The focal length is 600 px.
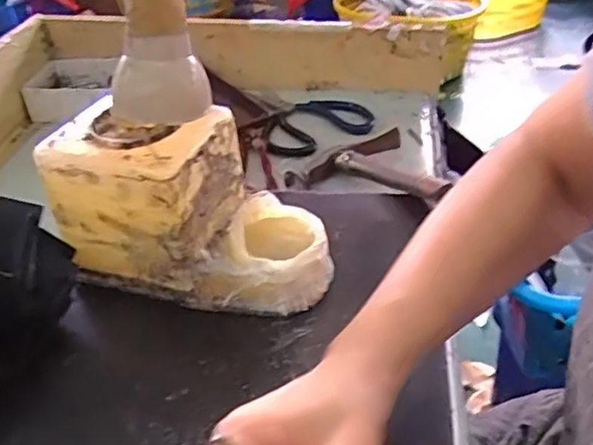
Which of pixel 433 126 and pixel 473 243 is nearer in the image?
pixel 473 243

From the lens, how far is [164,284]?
451 millimetres

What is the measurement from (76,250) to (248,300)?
143 millimetres

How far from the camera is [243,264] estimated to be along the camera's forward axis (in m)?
0.431

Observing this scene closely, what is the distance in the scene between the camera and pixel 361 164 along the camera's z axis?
0.627m

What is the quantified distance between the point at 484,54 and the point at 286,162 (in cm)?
232.0

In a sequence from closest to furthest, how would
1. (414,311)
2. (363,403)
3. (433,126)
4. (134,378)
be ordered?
(363,403) < (414,311) < (134,378) < (433,126)

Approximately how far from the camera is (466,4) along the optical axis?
254.7 cm

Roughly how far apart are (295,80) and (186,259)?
47.1 cm

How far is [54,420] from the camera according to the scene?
15.14 inches

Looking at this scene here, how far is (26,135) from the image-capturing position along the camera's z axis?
769 mm

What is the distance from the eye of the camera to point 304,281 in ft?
1.413

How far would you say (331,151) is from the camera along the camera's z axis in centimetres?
64.3

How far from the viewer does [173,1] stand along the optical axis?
0.408 meters

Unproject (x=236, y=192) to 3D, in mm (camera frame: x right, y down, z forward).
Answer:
(-48, -24, 481)

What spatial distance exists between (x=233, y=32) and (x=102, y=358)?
506 millimetres

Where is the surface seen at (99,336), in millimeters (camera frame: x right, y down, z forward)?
(-147, 85, 446)

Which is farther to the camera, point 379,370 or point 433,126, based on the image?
point 433,126

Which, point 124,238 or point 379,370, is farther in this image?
point 124,238

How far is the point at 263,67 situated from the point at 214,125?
1.342 feet

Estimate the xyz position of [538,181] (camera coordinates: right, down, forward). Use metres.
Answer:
(0.136, -0.023, 0.343)

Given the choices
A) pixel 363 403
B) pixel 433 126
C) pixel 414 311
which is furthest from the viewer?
pixel 433 126

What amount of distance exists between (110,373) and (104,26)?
57.3cm
